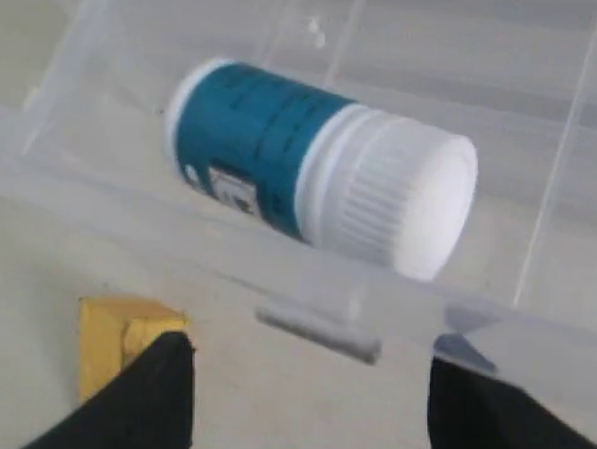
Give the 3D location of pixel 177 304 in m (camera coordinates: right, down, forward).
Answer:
(-0.067, 0.045, 0.350)

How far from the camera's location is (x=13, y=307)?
1.285 feet

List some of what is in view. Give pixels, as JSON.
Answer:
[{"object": "bottle", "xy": [323, 177]}]

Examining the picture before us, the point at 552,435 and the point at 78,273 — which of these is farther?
the point at 78,273

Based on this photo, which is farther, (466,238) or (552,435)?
(466,238)

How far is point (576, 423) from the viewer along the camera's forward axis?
253 millimetres

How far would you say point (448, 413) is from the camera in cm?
10.7

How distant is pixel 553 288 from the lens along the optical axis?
280mm

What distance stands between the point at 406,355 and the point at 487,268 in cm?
5.7

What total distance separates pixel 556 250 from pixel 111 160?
0.275 m

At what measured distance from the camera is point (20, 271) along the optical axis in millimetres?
406

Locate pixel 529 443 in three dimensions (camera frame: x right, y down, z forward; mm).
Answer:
(30, 28, 80)

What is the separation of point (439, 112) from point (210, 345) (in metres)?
0.167

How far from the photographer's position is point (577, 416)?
253 mm

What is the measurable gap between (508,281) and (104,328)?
0.203 meters

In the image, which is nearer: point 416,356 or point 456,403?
point 456,403

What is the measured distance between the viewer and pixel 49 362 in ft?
1.181

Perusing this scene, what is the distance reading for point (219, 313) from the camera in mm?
337
